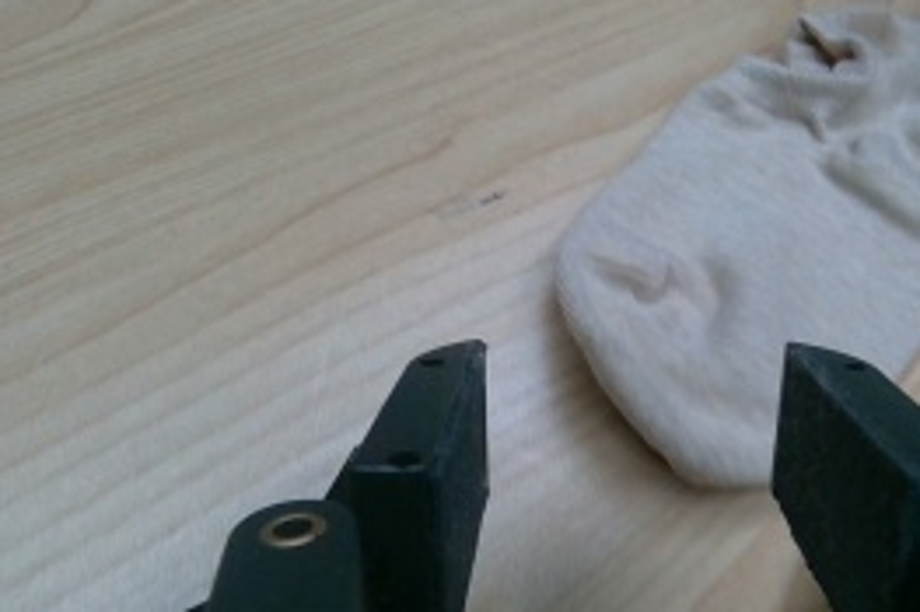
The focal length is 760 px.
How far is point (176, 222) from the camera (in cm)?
16.3
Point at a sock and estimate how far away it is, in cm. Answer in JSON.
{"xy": [792, 225], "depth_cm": 18.7}
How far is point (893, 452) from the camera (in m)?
0.074
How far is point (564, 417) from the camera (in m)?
0.150
